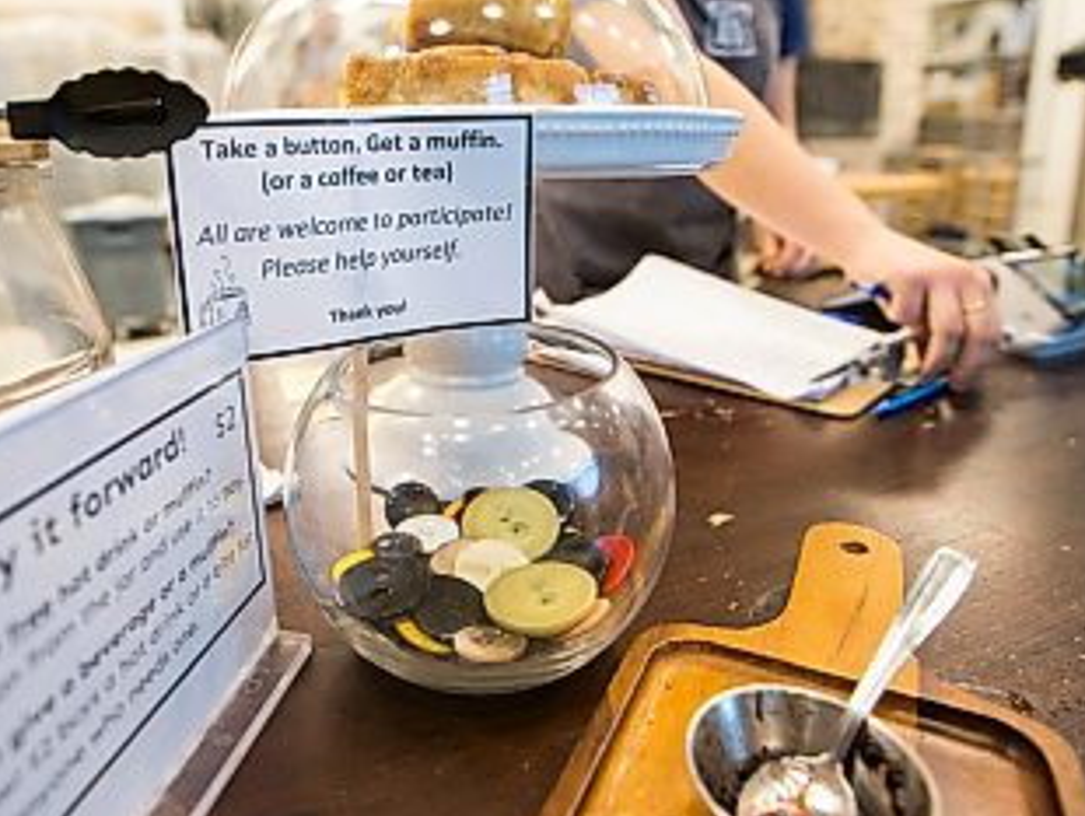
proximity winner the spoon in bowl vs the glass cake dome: the spoon in bowl
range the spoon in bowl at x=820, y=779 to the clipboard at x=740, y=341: 45.0 cm
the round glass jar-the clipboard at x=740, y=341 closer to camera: the round glass jar
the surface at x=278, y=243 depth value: 34.1 cm
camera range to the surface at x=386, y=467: 39.2 cm
